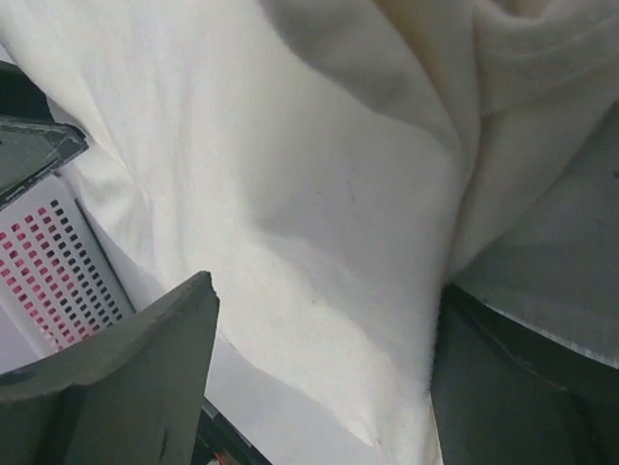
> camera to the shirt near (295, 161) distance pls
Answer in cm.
Around 13.1 centimetres.
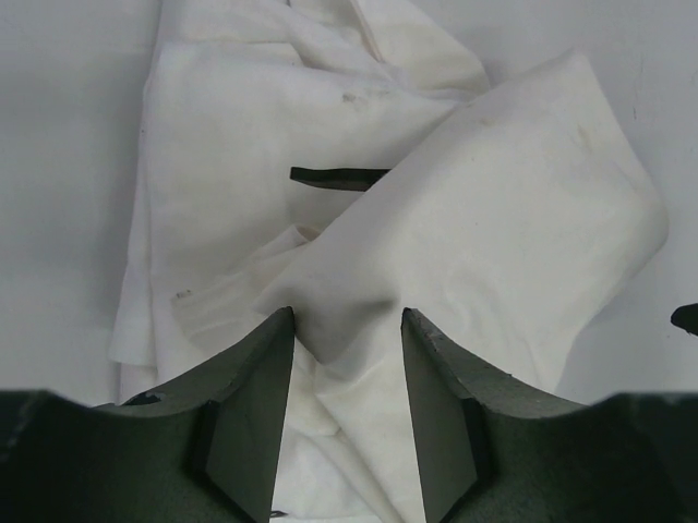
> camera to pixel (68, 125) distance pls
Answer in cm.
Around 19.5 centimetres.
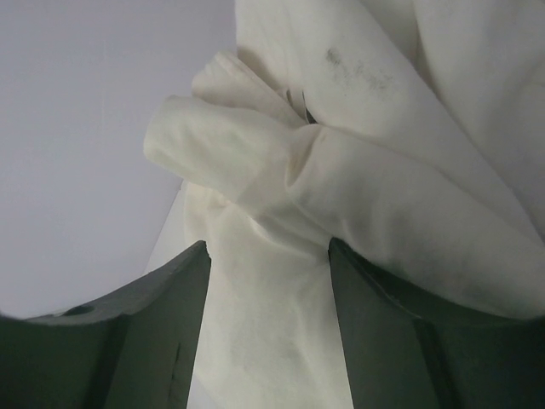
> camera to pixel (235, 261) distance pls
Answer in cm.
Around 16.8 centimetres.
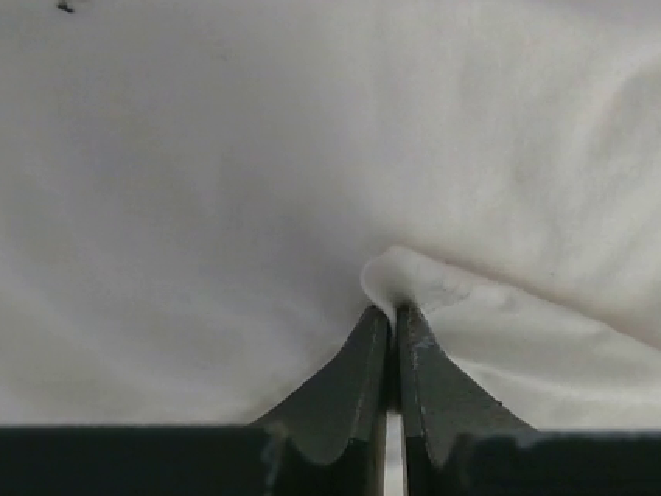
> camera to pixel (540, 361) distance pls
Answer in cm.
Around 14.3 centimetres.
